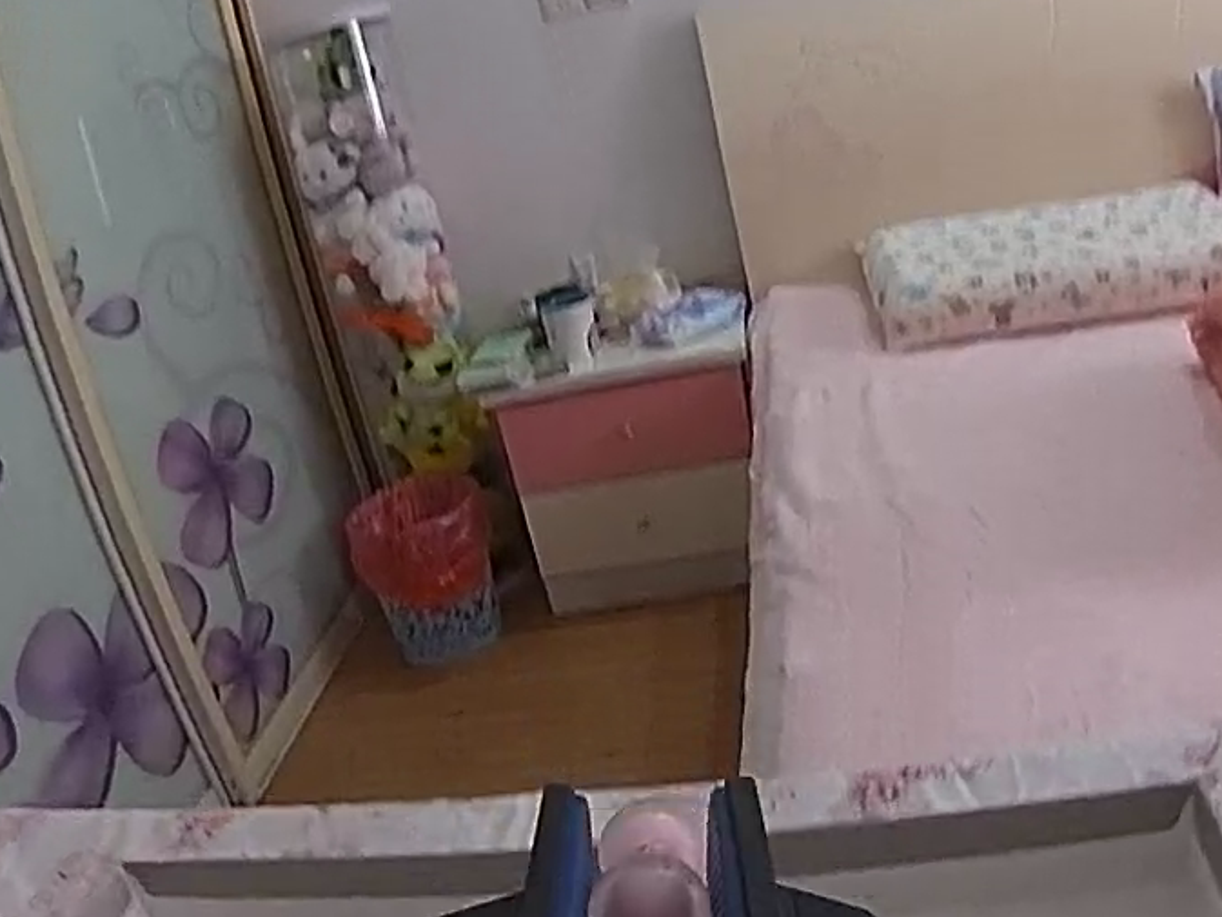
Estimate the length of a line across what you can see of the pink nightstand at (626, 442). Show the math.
True span: about 45.8 cm
Opposite edges: (611, 346), (652, 597)
Span in pixels = sqrt((652 - 611)^2 + (597 - 346)^2) = 254 px
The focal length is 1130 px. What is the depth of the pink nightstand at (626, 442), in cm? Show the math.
Depth = focal length * true span / span in pixels = 1130 * 45.8 / 254 = 203.8 cm
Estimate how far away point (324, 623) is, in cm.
209.5
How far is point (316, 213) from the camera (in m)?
1.974
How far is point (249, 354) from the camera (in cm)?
194.8
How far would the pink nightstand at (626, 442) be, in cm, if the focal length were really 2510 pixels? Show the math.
Depth = focal length * true span / span in pixels = 2510 * 45.8 / 254 = 452.6 cm
